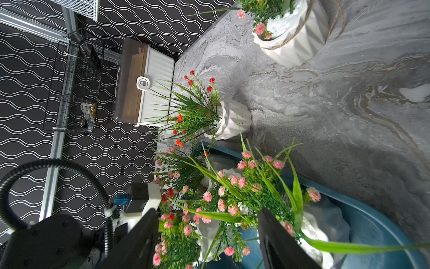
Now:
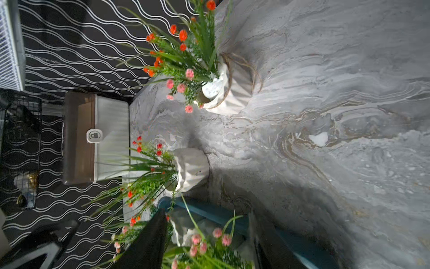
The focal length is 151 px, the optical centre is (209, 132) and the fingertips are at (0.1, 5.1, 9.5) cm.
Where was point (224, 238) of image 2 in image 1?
[276, 163]
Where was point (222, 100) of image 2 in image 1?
[291, 36]
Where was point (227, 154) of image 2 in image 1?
[276, 110]
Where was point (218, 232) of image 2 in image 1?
[268, 158]
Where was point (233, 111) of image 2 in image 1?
[297, 60]
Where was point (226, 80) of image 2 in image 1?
[304, 10]
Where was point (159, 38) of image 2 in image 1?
out of view
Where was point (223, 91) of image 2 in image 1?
[296, 24]
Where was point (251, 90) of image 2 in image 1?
[326, 36]
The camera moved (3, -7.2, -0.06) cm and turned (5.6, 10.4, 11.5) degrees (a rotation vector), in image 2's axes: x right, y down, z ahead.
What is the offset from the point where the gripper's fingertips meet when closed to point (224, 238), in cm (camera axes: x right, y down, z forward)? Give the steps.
Match in image 1: (276, 163)
Lens distortion: small
With the camera's turn undone = (276, 163) rotated by (-5.6, -10.4, -11.5) degrees = (252, 165)
Shift in y = 165 - 238 = -73 px
Pixels from centre = 165 - 132 = 33 px
Depth = (focal length * move down - pixels from centre * move ahead) / shift = (151 * (-7.2) - 33 * (-0.06)) / (-73) = (-1087.2 - (-1.98)) / (-73) = -1085.22 / (-73) = 14.9 cm
Right of the camera ≈ 1.6 cm
Down from the camera ≈ 9.8 cm
From the fingertips = (right, down, depth) - fingertips = (1.6, 9.8, 14.9) - (0.1, 5.1, 9.5) = (1.5, 4.7, 5.4) cm
Is that point where the fingertips would close? no
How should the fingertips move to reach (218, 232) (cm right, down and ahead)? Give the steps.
Match in image 1: (268, 158)
Lens distortion: small
With the camera's turn undone = (268, 158) rotated by (-5.6, -10.4, -11.5) degrees = (244, 162)
Shift in y = 162 - 232 = -70 px
Pixels from centre = 162 - 132 = 30 px
Depth = (focal length * move down - pixels from centre * move ahead) / shift = (151 * (-7.2) - 30 * (-0.06)) / (-70) = (-1087.2 - (-1.8)) / (-70) = -1085.4 / (-70) = 15.5 cm
Right of the camera ≈ 1.0 cm
Down from the camera ≈ 9.6 cm
From the fingertips = (right, down, depth) - fingertips = (1.0, 9.6, 15.5) - (0.1, 5.1, 9.5) = (0.9, 4.5, 6.0) cm
Is that point where the fingertips would close? no
